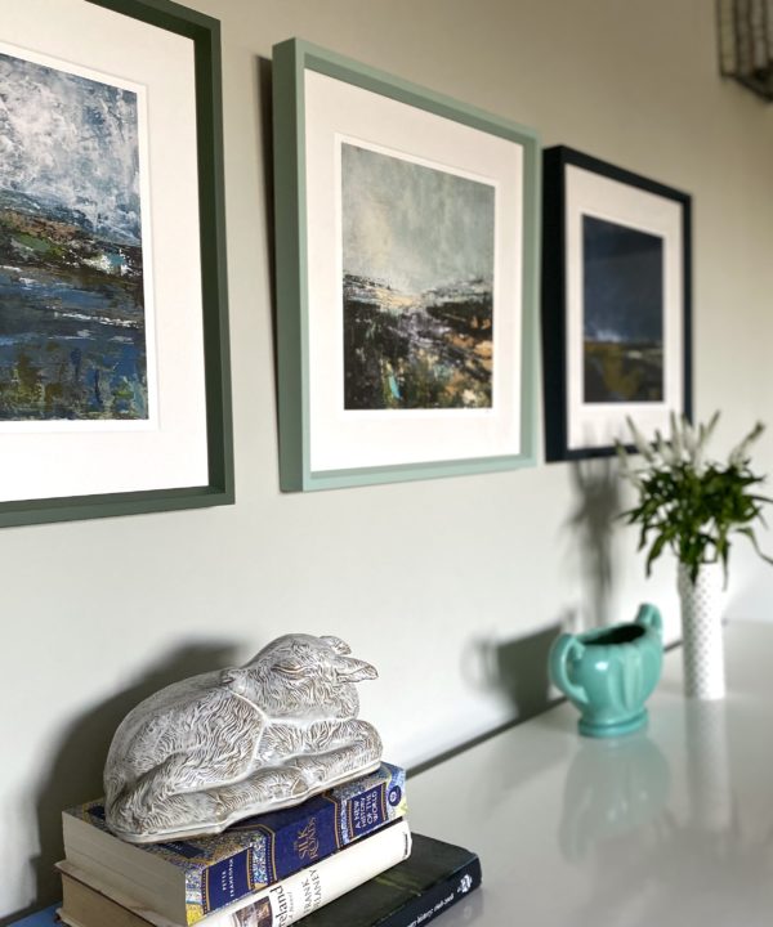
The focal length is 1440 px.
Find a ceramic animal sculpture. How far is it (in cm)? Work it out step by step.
Location: (238, 740)
Edges: (107, 802), (375, 676)
Size in the image = sqrt((375 - 107)^2 + (802 - 676)^2) = 296 px
True size: about 21.6 cm
Distance = focal length * true size / size in the image = 1440 * 21.6 / 296 = 105.1 cm
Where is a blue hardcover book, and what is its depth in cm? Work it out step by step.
Location: (235, 849)
Edges: (85, 872), (405, 810)
Size in the image = sqrt((405 - 85)^2 + (872 - 810)^2) = 326 px
True size: about 23.1 cm
Distance = focal length * true size / size in the image = 1440 * 23.1 / 326 = 102.0 cm
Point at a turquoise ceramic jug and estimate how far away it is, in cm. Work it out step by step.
Location: (611, 672)
Edges: (579, 726), (652, 605)
Size in the image = sqrt((652 - 579)^2 + (726 - 605)^2) = 141 px
True size: about 14.0 cm
Distance = focal length * true size / size in the image = 1440 * 14.0 / 141 = 143.0 cm
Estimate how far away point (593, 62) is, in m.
1.617
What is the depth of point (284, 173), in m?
1.209
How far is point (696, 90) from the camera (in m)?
1.842
